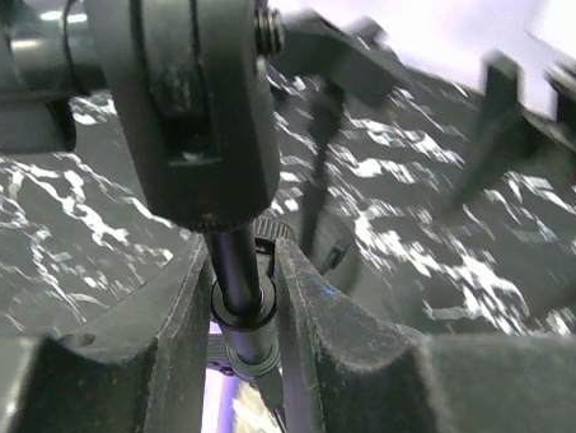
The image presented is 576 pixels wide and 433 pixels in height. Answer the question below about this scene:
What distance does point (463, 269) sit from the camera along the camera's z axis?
0.513 meters

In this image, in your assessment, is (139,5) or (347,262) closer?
(139,5)

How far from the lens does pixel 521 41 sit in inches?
22.96

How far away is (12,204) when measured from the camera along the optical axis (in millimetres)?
522

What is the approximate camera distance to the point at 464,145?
59.2 cm

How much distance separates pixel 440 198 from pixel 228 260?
47.8cm

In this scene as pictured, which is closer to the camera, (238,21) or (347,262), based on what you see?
(238,21)

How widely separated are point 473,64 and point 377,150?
0.597 feet

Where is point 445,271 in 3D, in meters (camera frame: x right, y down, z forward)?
(0.156, 0.054, 0.510)

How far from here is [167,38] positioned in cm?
5.8

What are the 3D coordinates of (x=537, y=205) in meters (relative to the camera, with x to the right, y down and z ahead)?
(0.268, -0.012, 0.555)

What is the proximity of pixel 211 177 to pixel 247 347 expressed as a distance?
3.18 inches

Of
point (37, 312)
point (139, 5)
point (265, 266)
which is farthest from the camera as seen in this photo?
point (37, 312)

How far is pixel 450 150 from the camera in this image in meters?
0.588

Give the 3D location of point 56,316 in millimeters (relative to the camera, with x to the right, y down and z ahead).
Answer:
(-221, 95, 464)

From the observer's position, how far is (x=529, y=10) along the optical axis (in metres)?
0.553

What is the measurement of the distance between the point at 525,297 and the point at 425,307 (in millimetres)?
100

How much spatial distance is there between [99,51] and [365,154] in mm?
534

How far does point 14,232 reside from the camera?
506 millimetres

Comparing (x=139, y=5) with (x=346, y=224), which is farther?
(x=346, y=224)

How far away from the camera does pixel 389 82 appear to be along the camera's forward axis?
27.2 centimetres

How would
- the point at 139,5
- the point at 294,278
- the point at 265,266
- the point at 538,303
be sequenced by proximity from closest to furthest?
the point at 139,5 < the point at 294,278 < the point at 265,266 < the point at 538,303

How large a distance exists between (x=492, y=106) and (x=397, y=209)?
0.231 meters
